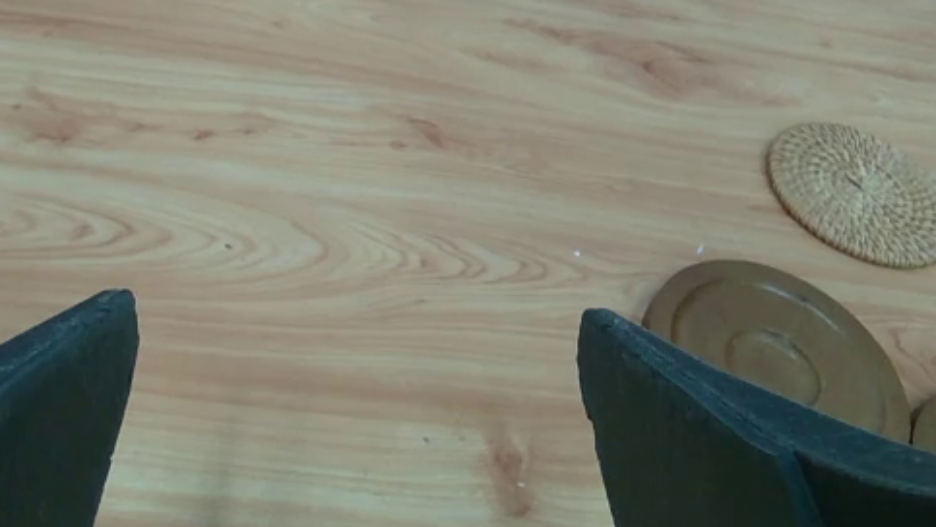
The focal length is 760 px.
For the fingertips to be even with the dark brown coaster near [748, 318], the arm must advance 10.3 centimeters.
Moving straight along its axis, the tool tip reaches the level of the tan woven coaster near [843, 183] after 20.1 centimeters.
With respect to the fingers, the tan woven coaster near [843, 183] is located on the right.
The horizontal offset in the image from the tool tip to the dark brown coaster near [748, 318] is 17.0 centimeters right.
